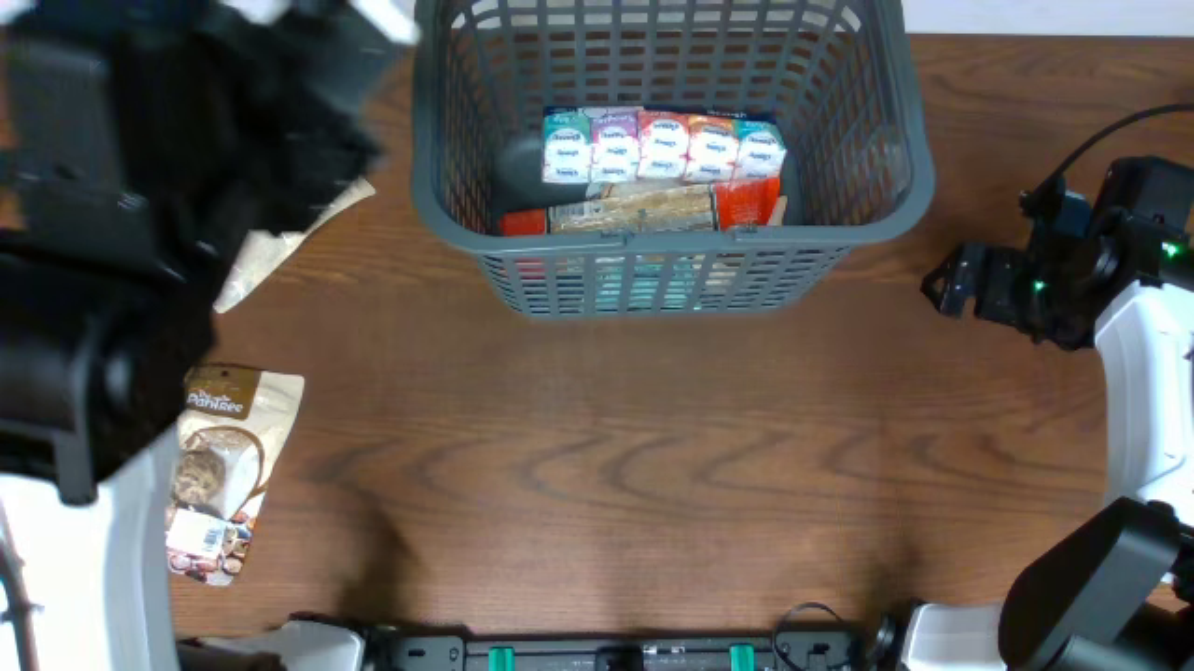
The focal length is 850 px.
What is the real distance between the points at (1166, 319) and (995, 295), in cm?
21.4
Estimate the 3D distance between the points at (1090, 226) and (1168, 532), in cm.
30.8
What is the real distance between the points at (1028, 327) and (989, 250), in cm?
7.4
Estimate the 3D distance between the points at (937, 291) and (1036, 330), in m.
0.099
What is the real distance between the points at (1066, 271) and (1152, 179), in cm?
8.7
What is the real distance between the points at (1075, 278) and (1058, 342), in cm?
16.9
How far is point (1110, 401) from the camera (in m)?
0.530
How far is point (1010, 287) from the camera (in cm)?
73.0
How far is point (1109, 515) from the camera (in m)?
0.435
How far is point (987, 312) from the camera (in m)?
0.729
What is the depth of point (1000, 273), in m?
0.729
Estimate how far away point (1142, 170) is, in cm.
62.4
